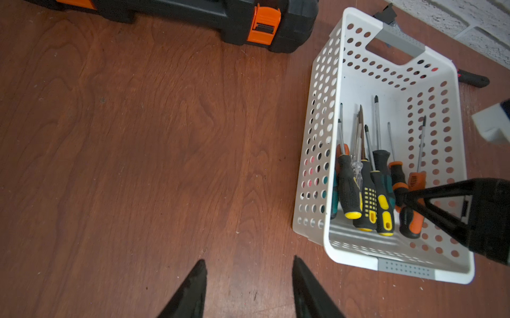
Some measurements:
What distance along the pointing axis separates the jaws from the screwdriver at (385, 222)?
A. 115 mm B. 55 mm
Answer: A
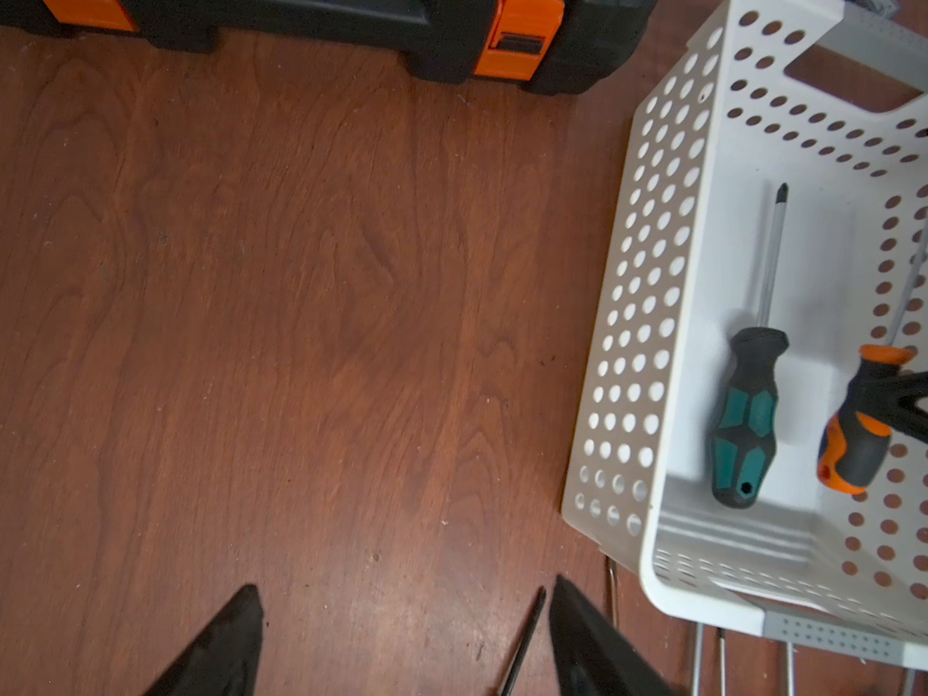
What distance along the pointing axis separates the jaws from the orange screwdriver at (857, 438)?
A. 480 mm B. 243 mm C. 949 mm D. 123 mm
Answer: D
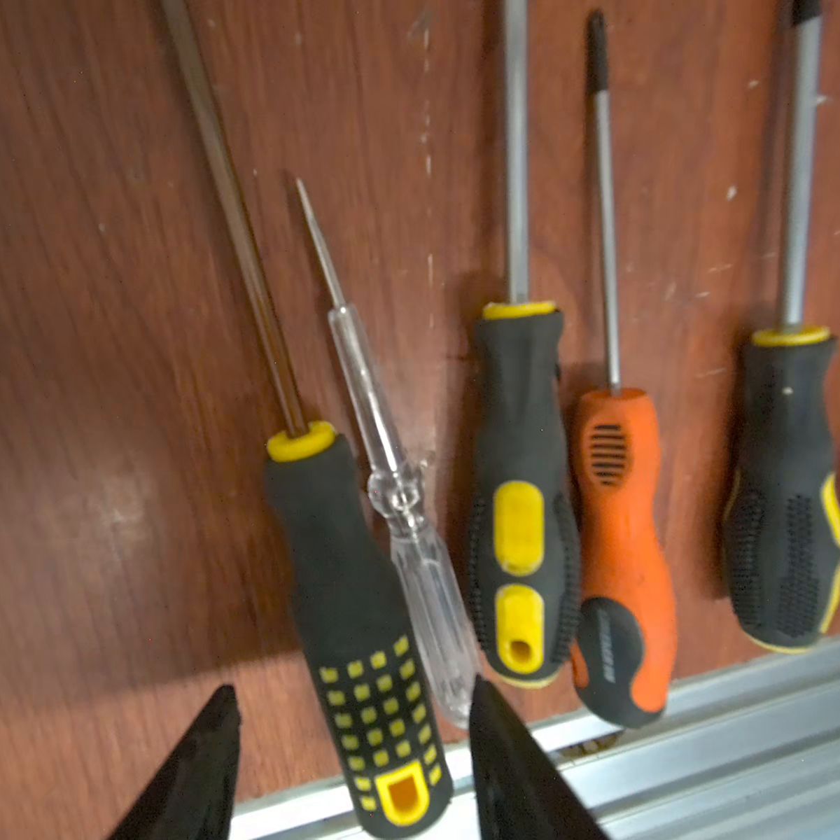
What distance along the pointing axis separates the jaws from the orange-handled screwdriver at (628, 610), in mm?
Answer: 22 mm
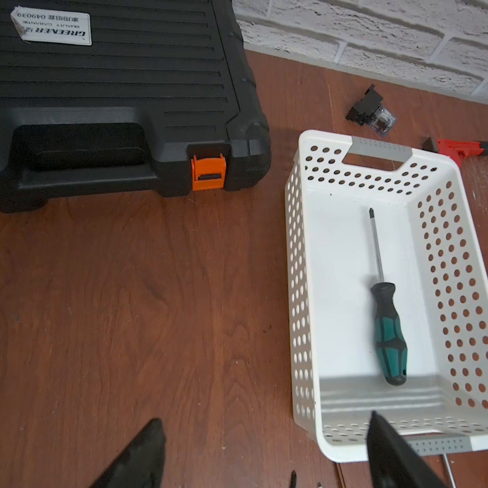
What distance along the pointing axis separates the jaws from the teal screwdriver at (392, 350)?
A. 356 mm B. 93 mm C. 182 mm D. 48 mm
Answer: C
